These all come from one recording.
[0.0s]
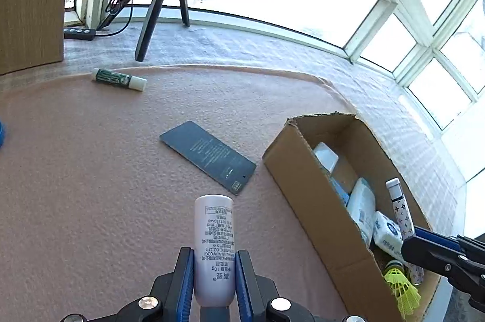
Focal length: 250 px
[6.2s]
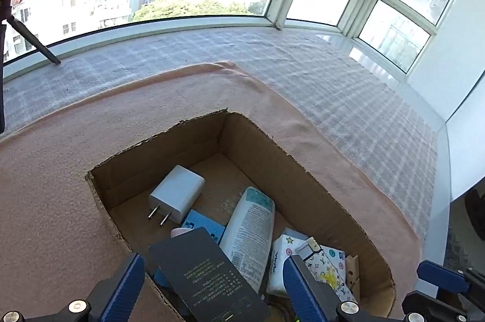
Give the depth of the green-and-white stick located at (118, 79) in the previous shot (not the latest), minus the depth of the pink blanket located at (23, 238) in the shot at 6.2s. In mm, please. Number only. 68
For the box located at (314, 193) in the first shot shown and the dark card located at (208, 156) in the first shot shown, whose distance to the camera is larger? dark card
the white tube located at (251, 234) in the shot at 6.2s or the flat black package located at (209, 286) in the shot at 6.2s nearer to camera flat black package
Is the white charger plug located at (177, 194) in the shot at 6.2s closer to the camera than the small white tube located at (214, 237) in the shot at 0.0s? No
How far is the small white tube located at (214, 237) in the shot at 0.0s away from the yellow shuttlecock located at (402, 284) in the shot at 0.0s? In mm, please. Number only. 216
